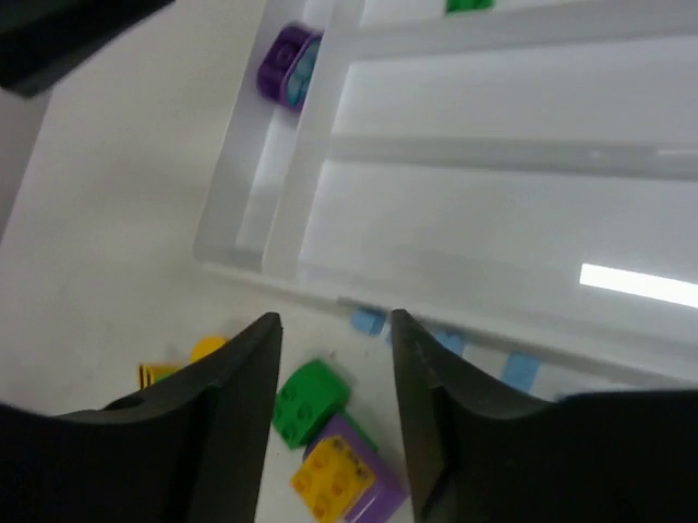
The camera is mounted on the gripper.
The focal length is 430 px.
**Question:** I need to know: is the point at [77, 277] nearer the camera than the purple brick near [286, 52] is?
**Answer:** Nope

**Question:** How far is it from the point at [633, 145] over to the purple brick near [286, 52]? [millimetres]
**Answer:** 231 mm

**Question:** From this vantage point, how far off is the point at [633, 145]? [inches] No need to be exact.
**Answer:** 9 in

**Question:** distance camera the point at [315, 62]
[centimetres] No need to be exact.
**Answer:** 30 cm

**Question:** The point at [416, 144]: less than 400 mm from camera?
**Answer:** Yep

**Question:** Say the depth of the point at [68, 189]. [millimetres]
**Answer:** 504 mm

